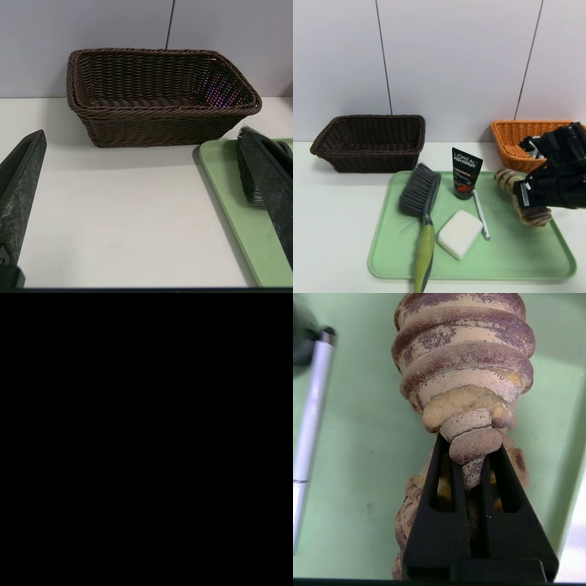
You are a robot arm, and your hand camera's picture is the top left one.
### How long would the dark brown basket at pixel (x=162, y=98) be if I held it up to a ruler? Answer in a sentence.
End to end, the dark brown basket at pixel (x=162, y=98) spans about 29.6 centimetres.

